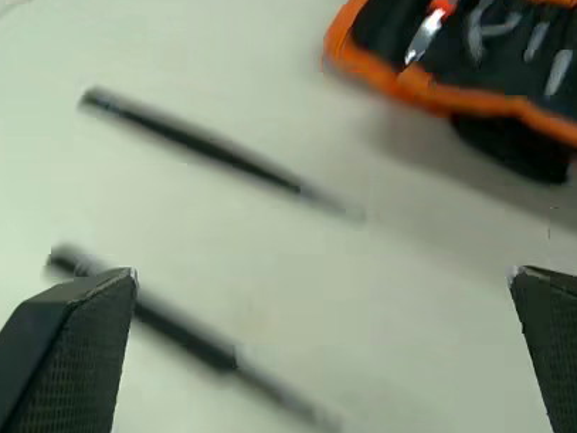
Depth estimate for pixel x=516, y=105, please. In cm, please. 19.5 cm
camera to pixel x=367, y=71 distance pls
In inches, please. 8.9 in
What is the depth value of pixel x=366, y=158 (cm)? 20.9 cm
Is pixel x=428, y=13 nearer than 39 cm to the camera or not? yes
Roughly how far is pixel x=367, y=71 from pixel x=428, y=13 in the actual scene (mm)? 40 mm
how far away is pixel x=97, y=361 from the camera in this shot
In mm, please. 81 mm
